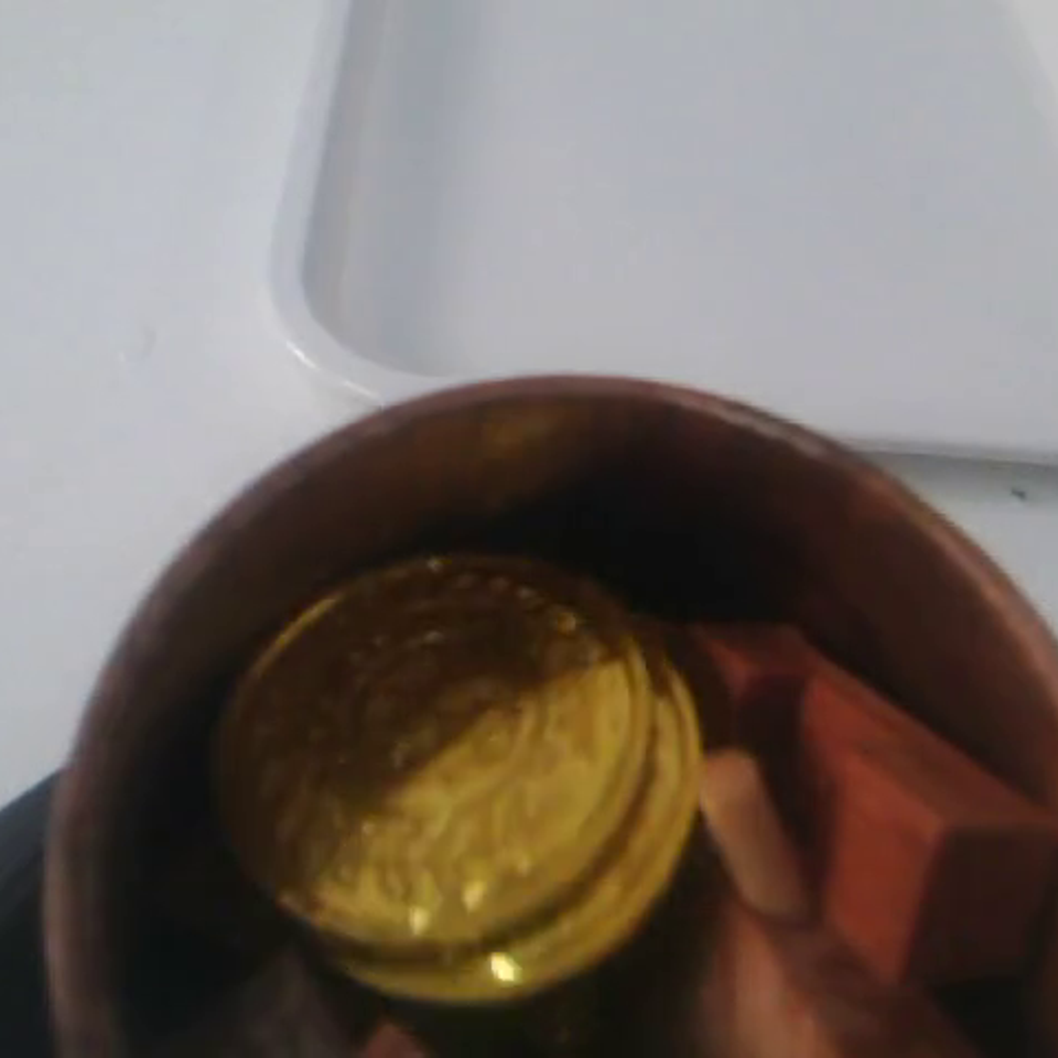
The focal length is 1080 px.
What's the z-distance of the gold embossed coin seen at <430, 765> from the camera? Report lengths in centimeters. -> 8.1cm.
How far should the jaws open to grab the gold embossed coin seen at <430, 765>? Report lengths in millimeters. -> 30mm.
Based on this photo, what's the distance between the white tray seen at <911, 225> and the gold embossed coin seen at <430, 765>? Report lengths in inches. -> 7.2in.
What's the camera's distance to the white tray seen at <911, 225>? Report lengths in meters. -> 0.223m.
